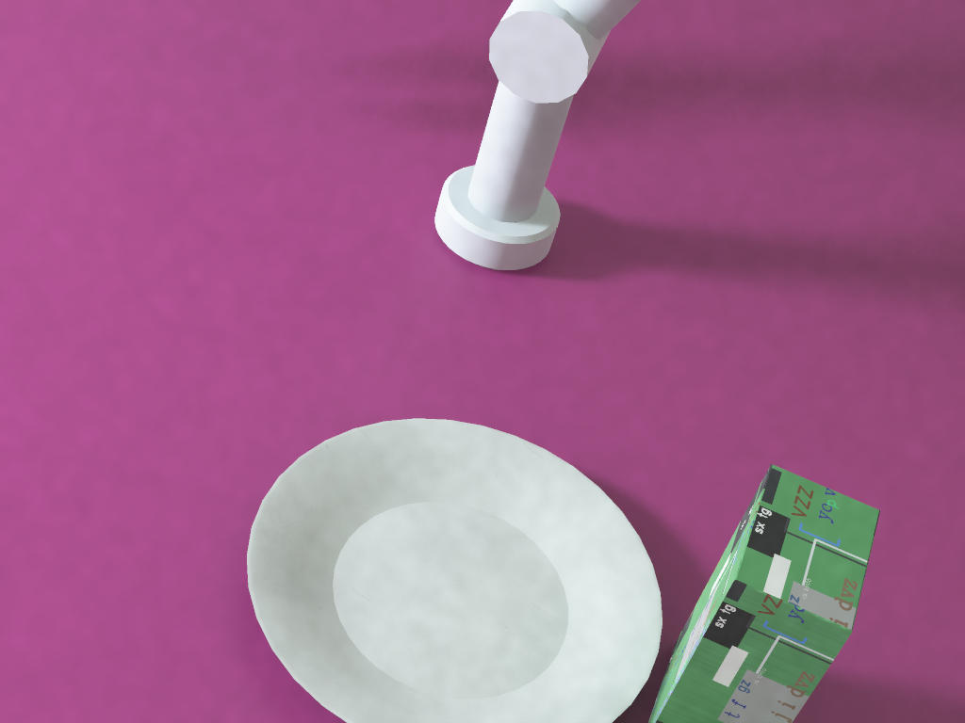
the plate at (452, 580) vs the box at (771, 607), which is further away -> the plate
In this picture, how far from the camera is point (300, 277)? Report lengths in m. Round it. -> 1.16 metres
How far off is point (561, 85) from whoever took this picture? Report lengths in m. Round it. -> 1.09 metres
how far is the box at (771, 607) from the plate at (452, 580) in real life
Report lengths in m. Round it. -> 0.24 metres
